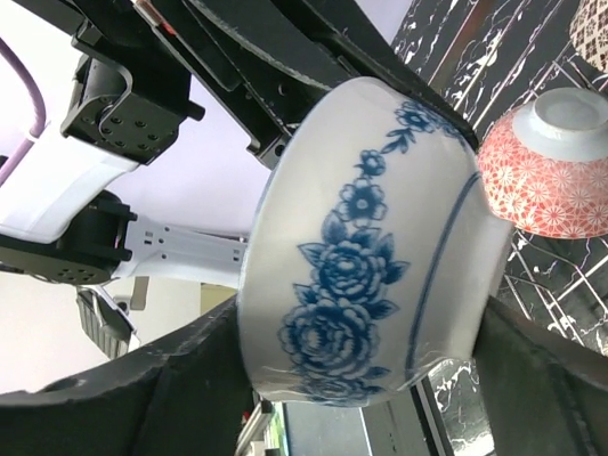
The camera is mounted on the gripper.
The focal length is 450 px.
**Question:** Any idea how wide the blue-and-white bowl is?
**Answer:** Measured across, the blue-and-white bowl comes to 6.4cm.

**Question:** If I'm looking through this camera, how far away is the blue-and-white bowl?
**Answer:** Along the camera's viewing axis, the blue-and-white bowl is 11.0cm out.

